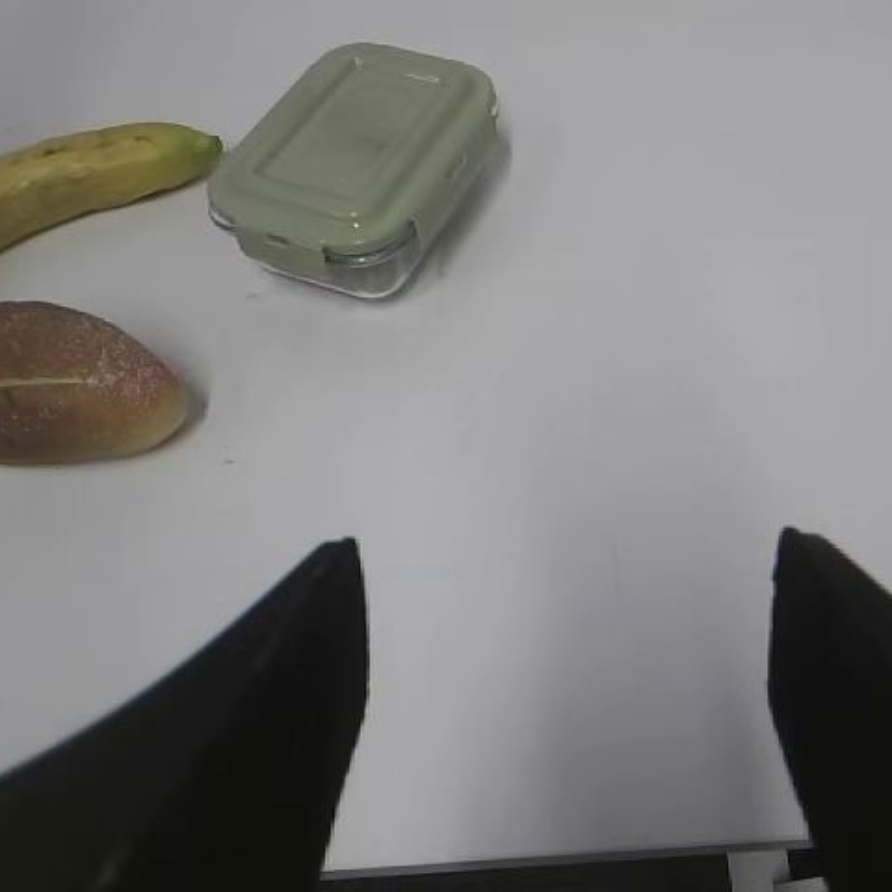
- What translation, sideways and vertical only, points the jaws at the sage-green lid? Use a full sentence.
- You point straight at the sage-green lid after moving 9.2 centimetres left and 0.4 centimetres up.
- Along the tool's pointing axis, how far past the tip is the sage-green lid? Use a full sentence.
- In the gripper's forward direction, the gap from the tips to the sage-green lid measures 34.0 centimetres.
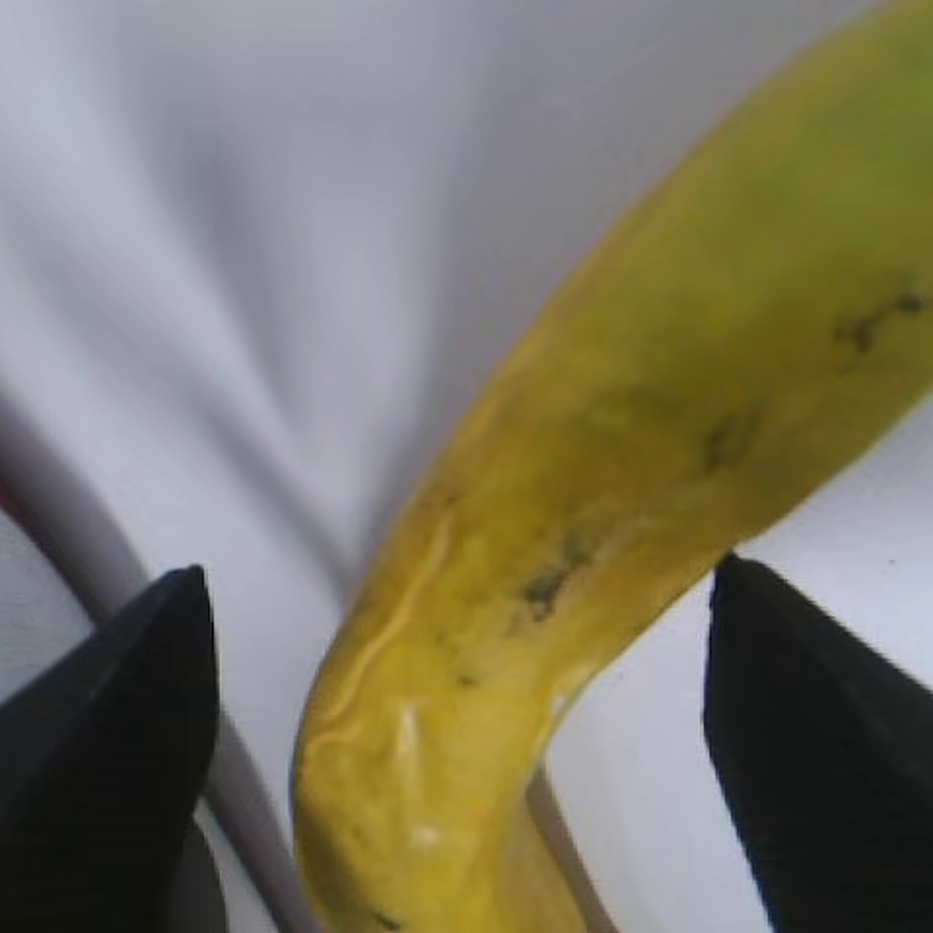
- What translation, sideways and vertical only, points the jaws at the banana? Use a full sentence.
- You point straight at the banana after moving 3.9 centimetres right and 5.4 centimetres up.
